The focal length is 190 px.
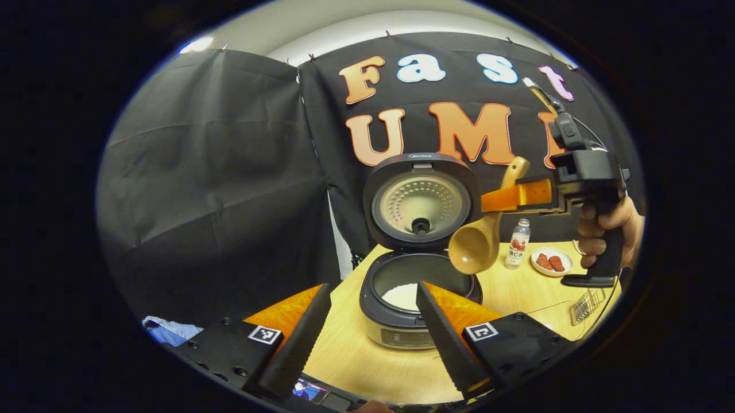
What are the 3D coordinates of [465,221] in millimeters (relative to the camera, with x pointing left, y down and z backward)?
(-211, 31, -354)

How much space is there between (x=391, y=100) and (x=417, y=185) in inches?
26.48

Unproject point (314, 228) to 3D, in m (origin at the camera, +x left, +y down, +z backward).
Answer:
(0.300, 0.126, -0.994)

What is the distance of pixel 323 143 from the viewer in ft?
3.224

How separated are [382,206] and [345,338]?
0.357 metres

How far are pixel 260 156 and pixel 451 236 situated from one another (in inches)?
30.81

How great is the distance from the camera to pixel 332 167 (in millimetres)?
1026

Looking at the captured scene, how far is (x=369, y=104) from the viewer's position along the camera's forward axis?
787mm

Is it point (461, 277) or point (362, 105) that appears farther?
point (362, 105)

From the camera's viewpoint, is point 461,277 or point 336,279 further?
point 336,279

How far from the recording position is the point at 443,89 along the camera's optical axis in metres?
0.597

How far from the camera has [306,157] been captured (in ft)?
3.066

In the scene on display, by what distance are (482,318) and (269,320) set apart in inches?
4.95

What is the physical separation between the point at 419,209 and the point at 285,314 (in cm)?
33.5

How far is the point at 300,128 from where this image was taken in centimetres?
89.0

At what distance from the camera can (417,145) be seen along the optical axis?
0.745 metres

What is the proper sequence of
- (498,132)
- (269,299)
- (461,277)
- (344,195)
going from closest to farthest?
1. (461,277)
2. (498,132)
3. (269,299)
4. (344,195)

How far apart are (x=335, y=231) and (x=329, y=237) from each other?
7.8 cm

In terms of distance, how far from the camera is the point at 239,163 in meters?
0.575

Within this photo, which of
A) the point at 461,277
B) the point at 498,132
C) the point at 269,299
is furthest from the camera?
the point at 269,299

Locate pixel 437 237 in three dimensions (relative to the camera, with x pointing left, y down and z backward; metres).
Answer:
(-0.163, 0.077, -0.401)

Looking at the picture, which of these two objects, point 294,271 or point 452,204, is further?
point 294,271

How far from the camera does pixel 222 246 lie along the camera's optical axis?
19.47 inches
